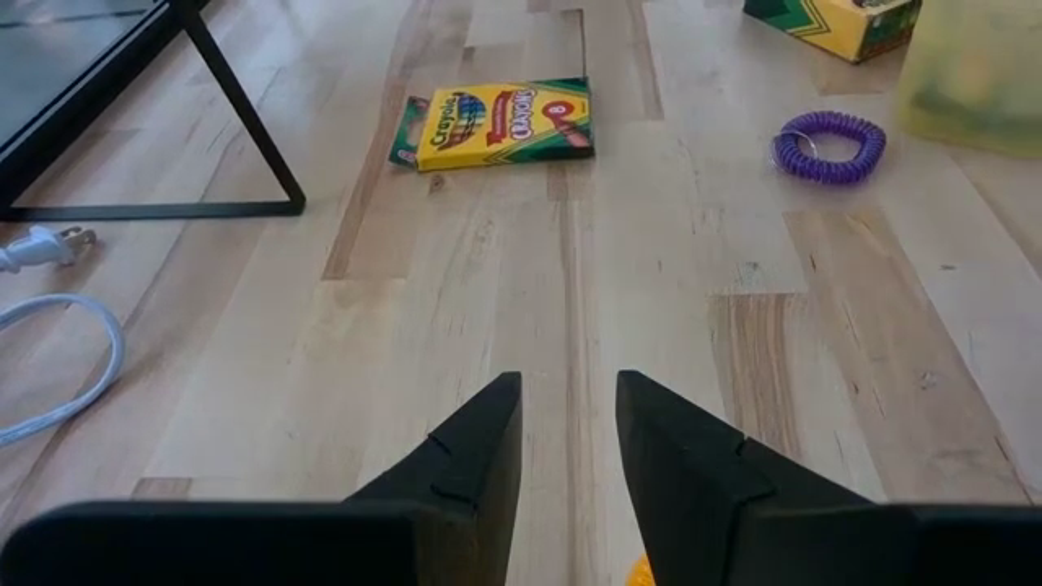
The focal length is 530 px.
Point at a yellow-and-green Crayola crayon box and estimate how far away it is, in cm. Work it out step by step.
Position in the image: (497, 122)
Edge pixels: (397, 132), (590, 116)
Size in pixels = sqrt((590 - 397)^2 + (132 - 116)^2) = 194 px
True size ≈ 11.4 cm
Distance = focal length * true size / size in pixels = 530 * 11.4 / 194 = 31.1 cm
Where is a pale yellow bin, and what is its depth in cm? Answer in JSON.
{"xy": [971, 78], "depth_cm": 22.9}
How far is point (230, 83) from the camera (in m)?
0.230
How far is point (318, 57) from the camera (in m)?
0.403
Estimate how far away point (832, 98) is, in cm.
29.5
